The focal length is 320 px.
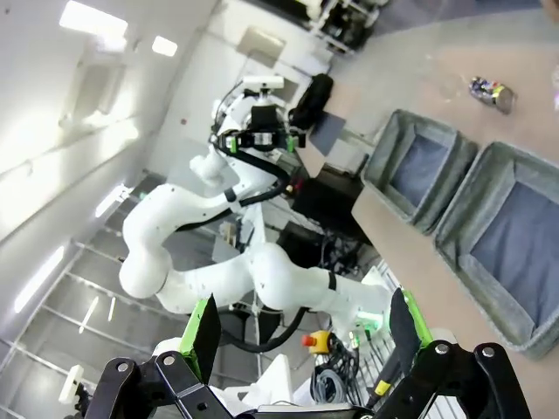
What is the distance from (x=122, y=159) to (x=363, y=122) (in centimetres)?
330.8

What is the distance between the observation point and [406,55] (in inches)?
103.13

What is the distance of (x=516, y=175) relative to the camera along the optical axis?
44.0cm

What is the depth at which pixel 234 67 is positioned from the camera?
5112mm

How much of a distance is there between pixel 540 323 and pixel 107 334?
11.260 ft

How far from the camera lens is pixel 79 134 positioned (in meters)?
2.447

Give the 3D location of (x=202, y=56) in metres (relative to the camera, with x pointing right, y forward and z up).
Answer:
(-1.419, 4.986, 2.787)

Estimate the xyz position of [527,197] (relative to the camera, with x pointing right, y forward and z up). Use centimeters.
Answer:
(39.8, 40.9, 2.9)

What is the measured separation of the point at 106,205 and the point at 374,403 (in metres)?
4.437

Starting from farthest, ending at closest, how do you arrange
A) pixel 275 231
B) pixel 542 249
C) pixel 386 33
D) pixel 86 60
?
pixel 386 33, pixel 275 231, pixel 86 60, pixel 542 249

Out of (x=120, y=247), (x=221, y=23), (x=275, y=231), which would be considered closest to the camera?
(x=275, y=231)

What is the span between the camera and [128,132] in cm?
384.7

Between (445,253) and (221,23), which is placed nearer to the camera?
(445,253)

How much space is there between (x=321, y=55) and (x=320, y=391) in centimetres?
542.5

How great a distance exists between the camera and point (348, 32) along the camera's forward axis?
3.797 m

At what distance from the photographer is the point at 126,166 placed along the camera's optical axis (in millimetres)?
4407

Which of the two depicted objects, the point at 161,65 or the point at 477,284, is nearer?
the point at 477,284

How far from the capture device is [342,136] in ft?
6.501

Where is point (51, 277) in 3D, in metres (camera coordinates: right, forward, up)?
(-2.448, 2.685, -0.653)

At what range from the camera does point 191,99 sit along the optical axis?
5.250 metres

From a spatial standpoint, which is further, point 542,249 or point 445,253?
point 445,253

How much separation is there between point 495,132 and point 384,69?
2.887 meters

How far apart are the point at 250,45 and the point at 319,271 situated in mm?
5222
